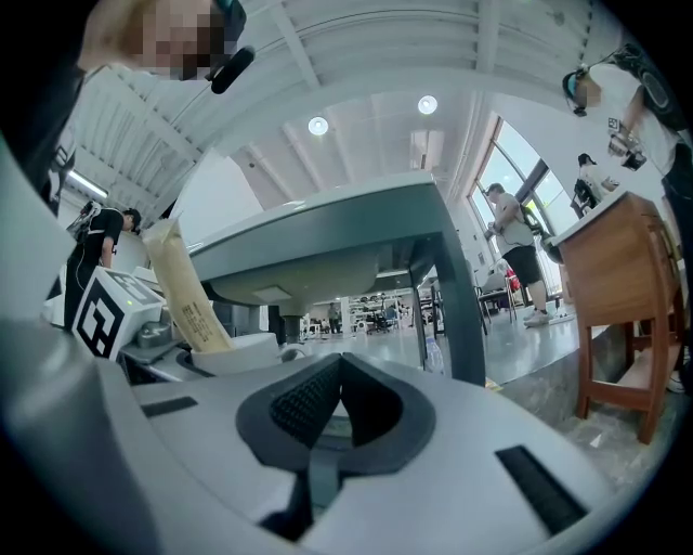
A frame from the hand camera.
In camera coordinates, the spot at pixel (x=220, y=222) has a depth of 7.7 feet.
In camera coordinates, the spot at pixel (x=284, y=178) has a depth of 19.1 feet.
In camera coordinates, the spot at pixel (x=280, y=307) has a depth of 1.4 feet.
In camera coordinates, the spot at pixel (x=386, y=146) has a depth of 15.3 feet.
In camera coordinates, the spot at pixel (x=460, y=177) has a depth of 15.0 feet.
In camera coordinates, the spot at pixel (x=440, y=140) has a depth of 12.3 feet.
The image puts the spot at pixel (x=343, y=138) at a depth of 14.4 feet.
